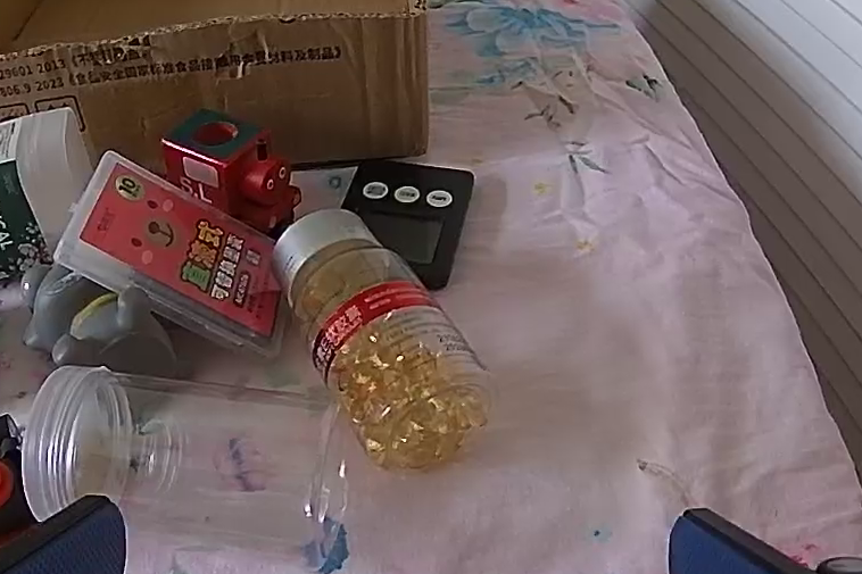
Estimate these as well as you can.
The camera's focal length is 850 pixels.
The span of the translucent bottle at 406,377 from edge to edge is 4 cm.
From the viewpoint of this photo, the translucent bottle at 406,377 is 26 cm away.
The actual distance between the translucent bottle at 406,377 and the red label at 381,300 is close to 3 cm.
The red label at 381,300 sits 27 cm from the camera.
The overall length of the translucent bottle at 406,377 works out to 10 cm.
